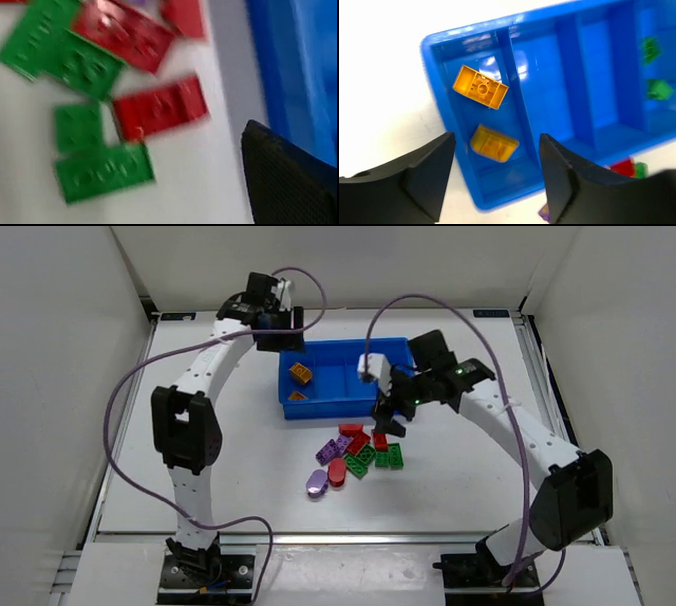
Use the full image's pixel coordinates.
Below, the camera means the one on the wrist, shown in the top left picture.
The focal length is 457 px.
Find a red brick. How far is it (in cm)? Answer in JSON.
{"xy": [161, 106], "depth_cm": 30.0}
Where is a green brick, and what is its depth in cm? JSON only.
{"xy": [103, 172], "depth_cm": 31.2}
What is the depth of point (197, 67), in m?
0.32
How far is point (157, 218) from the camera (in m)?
0.33
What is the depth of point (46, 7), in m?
0.30
